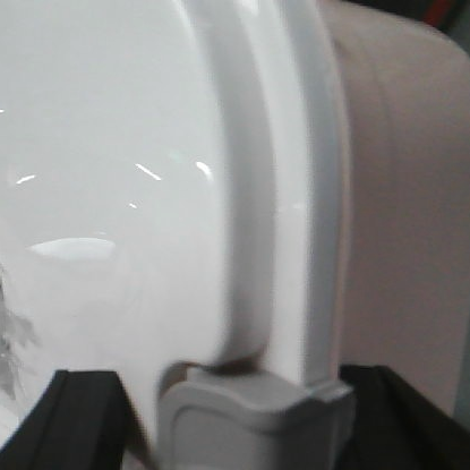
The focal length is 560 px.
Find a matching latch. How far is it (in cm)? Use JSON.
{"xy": [249, 443], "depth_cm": 8.0}
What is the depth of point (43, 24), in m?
0.10
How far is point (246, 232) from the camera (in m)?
0.08
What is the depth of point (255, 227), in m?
0.08
